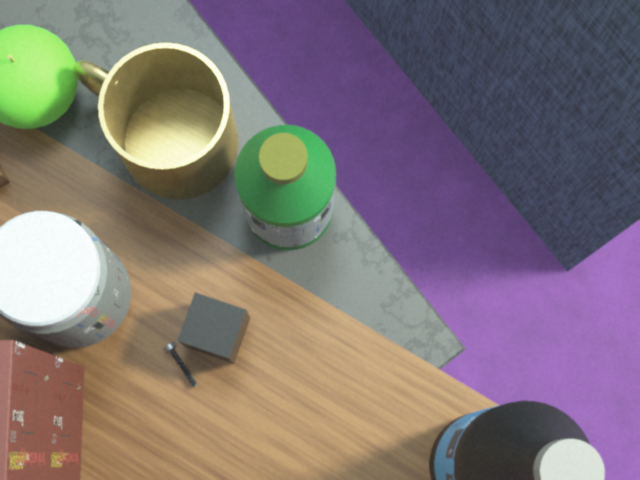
From the camera, how far is the jar at (60, 280), in mm?
732

So how far is the jar at (60, 280) from the bolt at (180, 363), in mm?
142

which of the spot at (624, 2) and the mug at (166, 118) does the camera see from farther away
spot at (624, 2)

So how far away from us is the bolt at (180, 363) in this picture, in mm?
843

What's the camera's distance to the block at (214, 328), in mm?
804

